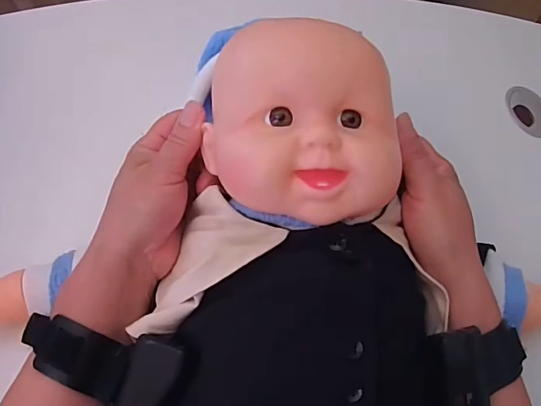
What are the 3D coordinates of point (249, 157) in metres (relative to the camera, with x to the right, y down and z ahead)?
(-0.010, -0.023, 0.238)

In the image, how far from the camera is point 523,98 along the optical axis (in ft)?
1.454

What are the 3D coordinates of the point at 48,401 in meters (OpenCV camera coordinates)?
(-0.116, 0.105, 0.218)

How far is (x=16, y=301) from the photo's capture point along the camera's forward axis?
0.269 metres

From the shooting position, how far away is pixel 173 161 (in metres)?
0.272

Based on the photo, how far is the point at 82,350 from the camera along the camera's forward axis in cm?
23.1

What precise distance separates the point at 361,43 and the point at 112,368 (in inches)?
8.95

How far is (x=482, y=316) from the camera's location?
0.263m

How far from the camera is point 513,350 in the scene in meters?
0.263

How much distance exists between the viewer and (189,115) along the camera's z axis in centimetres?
28.4

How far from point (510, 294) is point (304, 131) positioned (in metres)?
0.191

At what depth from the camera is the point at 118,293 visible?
0.820ft

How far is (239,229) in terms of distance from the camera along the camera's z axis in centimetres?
26.4

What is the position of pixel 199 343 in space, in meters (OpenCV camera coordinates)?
(-0.037, 0.075, 0.245)
